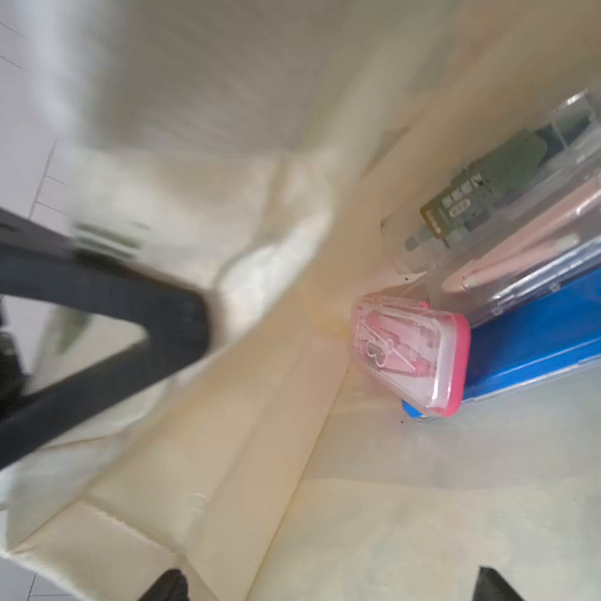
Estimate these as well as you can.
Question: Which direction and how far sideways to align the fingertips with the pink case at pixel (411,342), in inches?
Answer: My estimate is 1.9 in to the right.

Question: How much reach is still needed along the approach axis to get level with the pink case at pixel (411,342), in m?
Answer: About 0.148 m along the axis.

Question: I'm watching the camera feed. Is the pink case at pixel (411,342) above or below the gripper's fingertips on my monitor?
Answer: The pink case at pixel (411,342) appears above the gripper's fingertips in the camera image.

